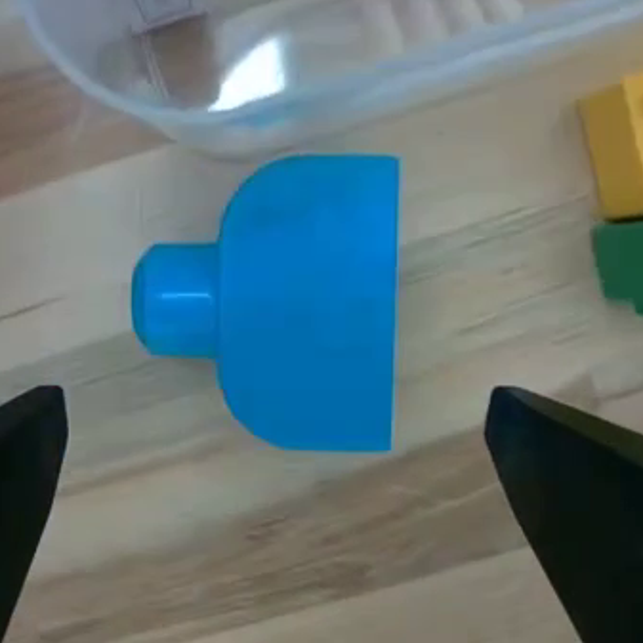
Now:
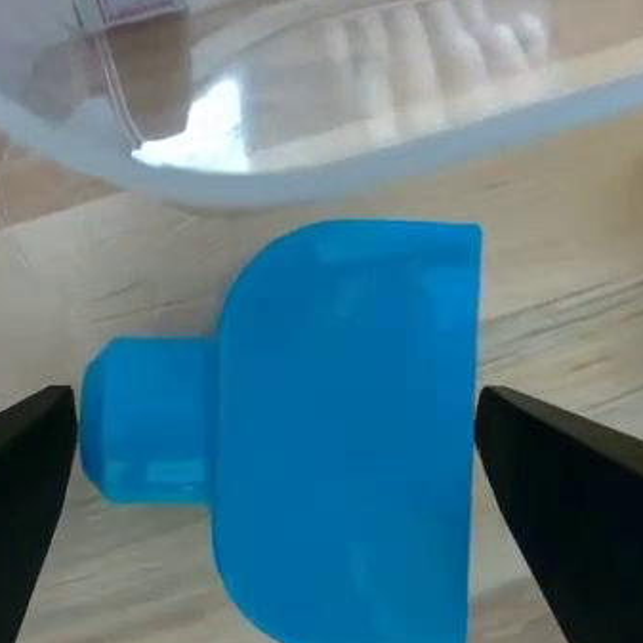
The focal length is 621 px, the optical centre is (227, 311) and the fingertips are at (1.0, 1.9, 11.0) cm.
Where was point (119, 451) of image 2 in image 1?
[157, 319]
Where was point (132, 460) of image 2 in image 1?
[166, 325]
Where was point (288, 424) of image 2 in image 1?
[266, 293]
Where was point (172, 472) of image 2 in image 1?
[191, 334]
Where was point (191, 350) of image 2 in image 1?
[204, 252]
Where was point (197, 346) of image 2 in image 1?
[207, 249]
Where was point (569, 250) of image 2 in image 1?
[500, 183]
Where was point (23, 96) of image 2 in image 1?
[90, 79]
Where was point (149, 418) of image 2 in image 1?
[176, 290]
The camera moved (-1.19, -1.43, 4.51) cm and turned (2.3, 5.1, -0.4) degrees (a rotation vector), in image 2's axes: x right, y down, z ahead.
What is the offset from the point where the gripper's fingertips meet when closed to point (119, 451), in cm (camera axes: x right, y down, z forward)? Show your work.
Match in image 1: (157, 319)
Lens distortion: small
Without the rotation = (157, 319) rotated by (-2.3, -5.1, 0.4) degrees = (100, 344)
Disparity in y = 344 − 451 = -107 px
Pixels from centre = 344 − 311 = 33 px
Depth = (focal length × move down − pixels from centre × move ahead) ÷ disparity = (621 × (-1.43) − 33 × 4.51) ÷ (-107) = (-888.03 − 148.83) ÷ (-107) = -1036.86 ÷ (-107) = 9.7 cm
Right of the camera = (x − centre x) × depth ÷ focal length = (119 − 227) × 9.7 ÷ 621 = -1.7 cm
Down from the camera = (y − centre y) × depth ÷ focal length = (451 − 311) × 9.7 ÷ 621 = 2.2 cm
From the fingertips = (right, down, depth) − fingertips = (-1.7, 2.2, 9.7) − (1.0, 1.9, 11.0) = (-2.7, 0.3, -1.3) cm
Between the fingers? maybe
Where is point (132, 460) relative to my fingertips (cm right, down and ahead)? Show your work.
Match in image 1: (166, 325)
Lens distortion: small
Without the rotation = (166, 325) rotated by (-2.3, -5.1, 0.4) degrees = (109, 350)
Disparity in y = 350 − 460 = -110 px
Pixels from centre = 350 − 311 = 39 px
Depth = (focal length × move down − pixels from centre × move ahead) ÷ disparity = (621 × (-1.43) − 39 × 4.51) ÷ (-110) = (-888.03 − 175.89) ÷ (-110) = -1063.92 ÷ (-110) = 9.7 cm
Right of the camera = (x − centre x) × depth ÷ focal length = (132 − 227) × 9.7 ÷ 621 = -1.5 cm
Down from the camera = (y − centre y) × depth ÷ focal length = (460 − 311) × 9.7 ÷ 621 = 2.3 cm
From the fingertips = (right, down, depth) − fingertips = (-1.5, 2.3, 9.7) − (1.0, 1.9, 11.0) = (-2.5, 0.4, -1.3) cm
Between the fingers? maybe
